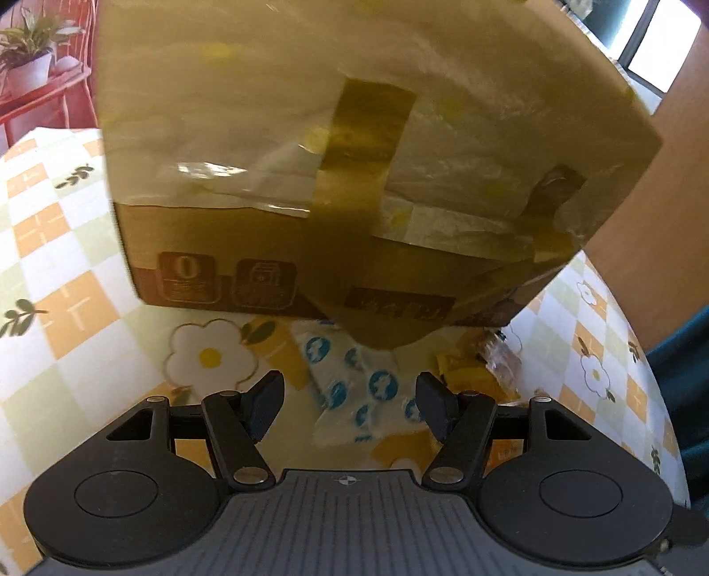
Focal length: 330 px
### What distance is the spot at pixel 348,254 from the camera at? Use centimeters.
15.1

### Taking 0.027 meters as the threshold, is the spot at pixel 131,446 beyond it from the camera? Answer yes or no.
yes

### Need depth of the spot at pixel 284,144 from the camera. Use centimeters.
11.5

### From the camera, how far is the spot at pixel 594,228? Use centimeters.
17.5

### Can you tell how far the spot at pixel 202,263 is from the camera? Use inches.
6.4

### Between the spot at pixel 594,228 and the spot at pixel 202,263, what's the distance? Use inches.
9.7

